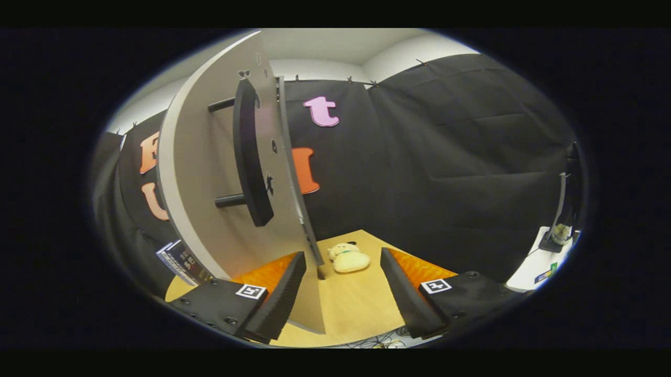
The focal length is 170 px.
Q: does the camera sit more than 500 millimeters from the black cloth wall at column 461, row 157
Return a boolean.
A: true
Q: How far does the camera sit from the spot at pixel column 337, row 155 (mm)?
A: approx. 943 millimeters
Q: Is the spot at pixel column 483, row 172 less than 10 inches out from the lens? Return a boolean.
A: false
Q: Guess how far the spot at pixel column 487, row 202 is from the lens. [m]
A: approx. 0.599 meters
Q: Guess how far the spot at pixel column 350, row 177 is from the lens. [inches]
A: approx. 38.3 inches
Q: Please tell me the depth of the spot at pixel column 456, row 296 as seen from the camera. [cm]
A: approx. 6.0 centimeters
